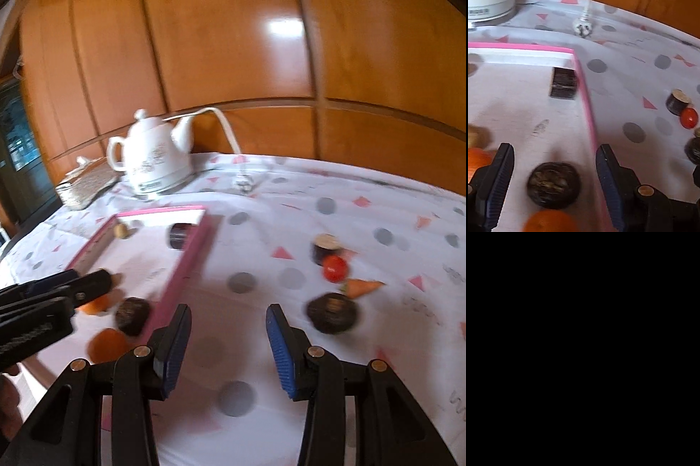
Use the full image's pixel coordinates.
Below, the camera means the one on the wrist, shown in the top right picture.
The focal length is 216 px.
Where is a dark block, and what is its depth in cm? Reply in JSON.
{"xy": [563, 83], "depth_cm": 23.3}
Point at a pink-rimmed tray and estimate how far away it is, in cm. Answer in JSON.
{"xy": [584, 92], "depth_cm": 22.9}
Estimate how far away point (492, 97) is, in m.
0.24
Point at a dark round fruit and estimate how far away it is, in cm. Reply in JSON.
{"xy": [553, 184], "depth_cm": 15.6}
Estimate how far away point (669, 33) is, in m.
0.44
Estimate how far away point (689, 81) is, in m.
0.34
